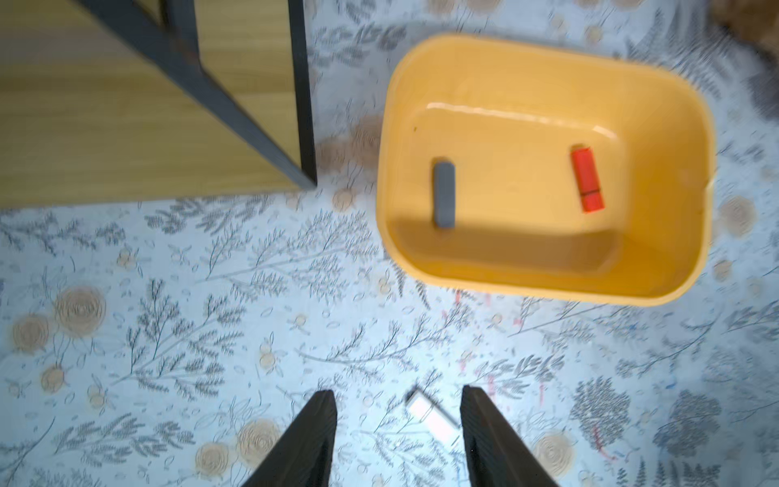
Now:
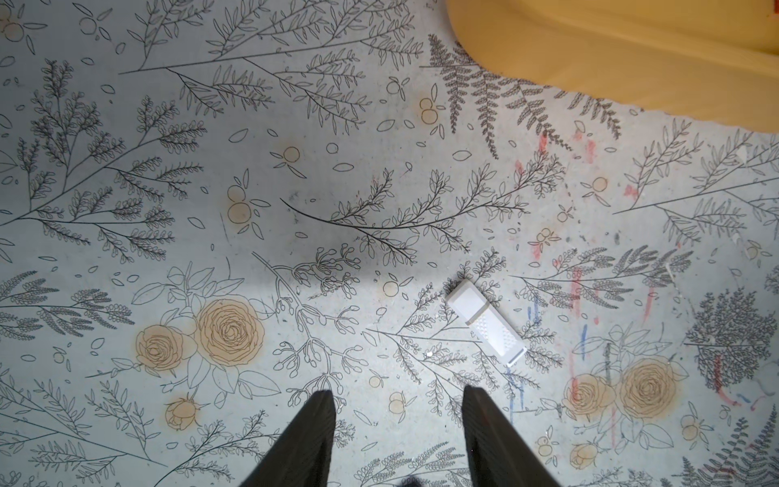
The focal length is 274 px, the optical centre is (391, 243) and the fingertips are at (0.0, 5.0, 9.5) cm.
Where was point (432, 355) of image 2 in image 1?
[400, 445]
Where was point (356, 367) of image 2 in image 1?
[348, 459]
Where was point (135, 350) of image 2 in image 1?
[195, 462]
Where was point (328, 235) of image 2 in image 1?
[325, 369]
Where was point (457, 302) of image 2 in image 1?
[413, 406]
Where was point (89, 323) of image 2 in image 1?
[164, 446]
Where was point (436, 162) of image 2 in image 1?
[392, 316]
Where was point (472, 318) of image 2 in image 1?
[424, 416]
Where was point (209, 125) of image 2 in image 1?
[248, 307]
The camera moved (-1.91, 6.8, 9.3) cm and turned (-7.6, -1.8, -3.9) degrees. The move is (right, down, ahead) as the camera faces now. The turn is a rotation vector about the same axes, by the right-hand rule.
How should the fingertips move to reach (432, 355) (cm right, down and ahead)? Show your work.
Match in image 1: (400, 445)
Lens distortion: small, but non-square pixels can throw off triangulation
Depth: about 16.2 cm
Right of the camera: about 2.4 cm
Down from the camera: about 6.2 cm
Offset = (right, down, depth) - fingertips = (2.4, 6.2, 16.2) - (0.0, 5.0, 9.5) = (2.4, 1.2, 6.7) cm
If I closed now, would that point be between the fingertips? no
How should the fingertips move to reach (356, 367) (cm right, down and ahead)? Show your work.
Match in image 1: (348, 459)
Lens distortion: small, but non-square pixels can throw off triangulation
Depth: about 16.1 cm
Right of the camera: about -2.1 cm
Down from the camera: about 6.9 cm
Offset = (right, down, depth) - fingertips = (-2.1, 6.9, 16.1) - (0.0, 5.0, 9.5) = (-2.1, 1.9, 6.6) cm
If I closed now, would that point be between the fingertips? no
